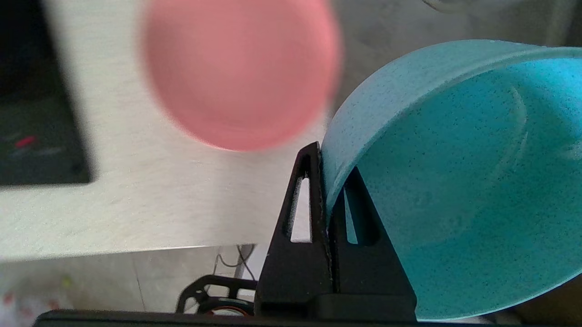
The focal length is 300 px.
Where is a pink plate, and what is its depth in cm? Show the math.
Location: (243, 56)
Opposite edges: (149, 75), (338, 75)
Size in the image = 338 − 149 = 189 px
Real size ≈ 20.4 cm
Distance = focal length × real size ÷ size in the image = 300 × 20.4 ÷ 189 = 32.4 cm
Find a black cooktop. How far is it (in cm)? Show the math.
Location: (43, 158)
Opposite edges: (45, 20), (45, 183)
Size in the image = 183 − 20 = 163 px
Real size ≈ 17.7 cm
Distance = focal length × real size ÷ size in the image = 300 × 17.7 ÷ 163 = 32.6 cm
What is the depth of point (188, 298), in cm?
44.6
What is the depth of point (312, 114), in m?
0.344
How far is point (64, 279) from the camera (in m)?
1.380
